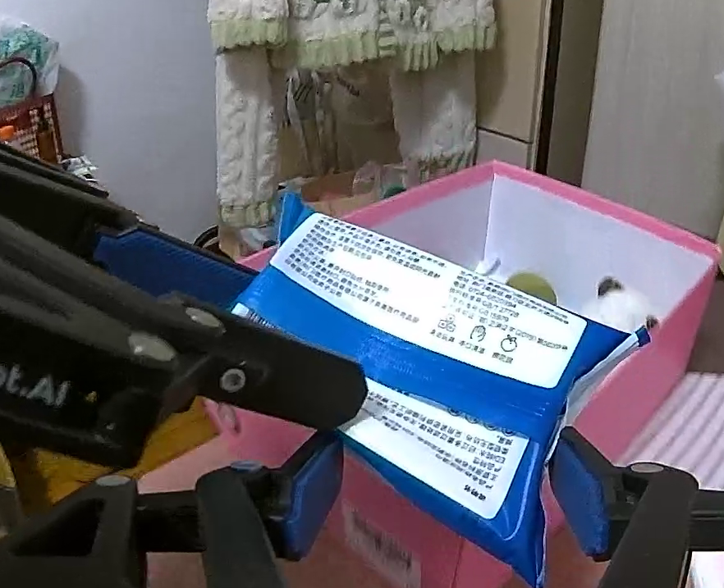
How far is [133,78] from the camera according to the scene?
1.41m

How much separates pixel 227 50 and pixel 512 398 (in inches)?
37.16

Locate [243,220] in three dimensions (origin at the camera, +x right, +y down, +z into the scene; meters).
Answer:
(-0.226, -0.139, 1.141)

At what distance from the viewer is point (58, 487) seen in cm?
112.5

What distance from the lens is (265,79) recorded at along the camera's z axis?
40.45 inches

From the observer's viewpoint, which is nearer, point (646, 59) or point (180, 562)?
point (180, 562)

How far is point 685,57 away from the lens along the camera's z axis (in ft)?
2.78

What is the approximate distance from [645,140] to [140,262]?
3.273ft

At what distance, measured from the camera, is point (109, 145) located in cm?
144.8

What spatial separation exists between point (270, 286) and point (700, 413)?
0.35 meters

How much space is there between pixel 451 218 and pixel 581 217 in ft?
0.34

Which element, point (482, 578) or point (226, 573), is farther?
point (482, 578)

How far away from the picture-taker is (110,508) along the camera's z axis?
0.08m

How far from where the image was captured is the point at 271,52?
3.297ft

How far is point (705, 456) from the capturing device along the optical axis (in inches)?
13.74

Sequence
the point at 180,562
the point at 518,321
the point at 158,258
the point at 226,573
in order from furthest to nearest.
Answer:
1. the point at 180,562
2. the point at 158,258
3. the point at 518,321
4. the point at 226,573

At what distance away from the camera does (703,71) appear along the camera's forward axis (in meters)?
0.84

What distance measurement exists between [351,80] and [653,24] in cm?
76.8

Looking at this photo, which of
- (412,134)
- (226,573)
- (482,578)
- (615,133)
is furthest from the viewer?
(412,134)

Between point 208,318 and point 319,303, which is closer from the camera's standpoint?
point 208,318

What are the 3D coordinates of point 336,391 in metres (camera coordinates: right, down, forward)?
(-0.006, 0.021, 0.132)

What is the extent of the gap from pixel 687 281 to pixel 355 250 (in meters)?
0.31

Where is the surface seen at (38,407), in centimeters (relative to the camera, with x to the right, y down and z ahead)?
(-4.4, 1.5, 7.4)
